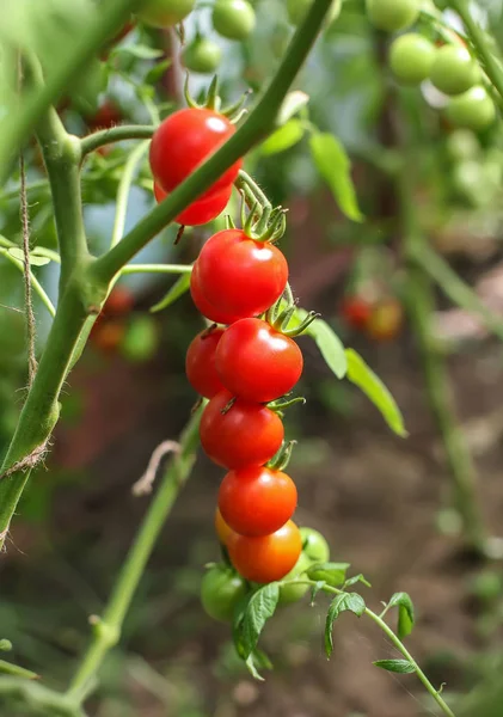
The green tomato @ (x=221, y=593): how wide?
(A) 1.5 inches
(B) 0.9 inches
(B) 0.9 inches
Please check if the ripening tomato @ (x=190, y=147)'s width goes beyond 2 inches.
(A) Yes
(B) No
(B) No
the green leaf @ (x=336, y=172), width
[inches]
0.6 inches.
